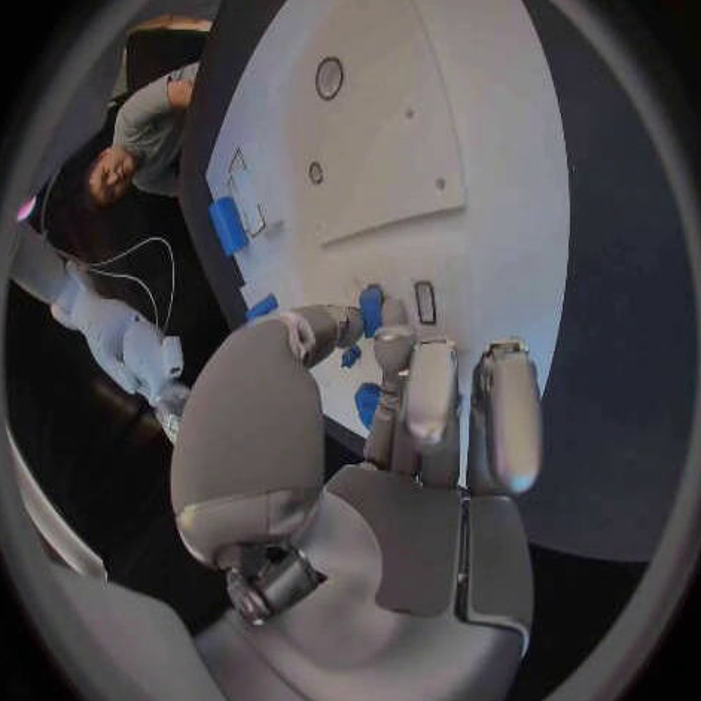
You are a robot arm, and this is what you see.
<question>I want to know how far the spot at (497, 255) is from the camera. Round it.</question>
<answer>3 in</answer>
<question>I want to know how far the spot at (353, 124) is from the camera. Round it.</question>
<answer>3 in</answer>
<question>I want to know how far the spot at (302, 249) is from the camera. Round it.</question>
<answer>7 in</answer>
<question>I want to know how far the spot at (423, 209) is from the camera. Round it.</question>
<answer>3 in</answer>
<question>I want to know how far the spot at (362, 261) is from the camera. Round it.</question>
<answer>5 in</answer>
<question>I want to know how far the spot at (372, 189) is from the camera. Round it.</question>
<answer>4 in</answer>
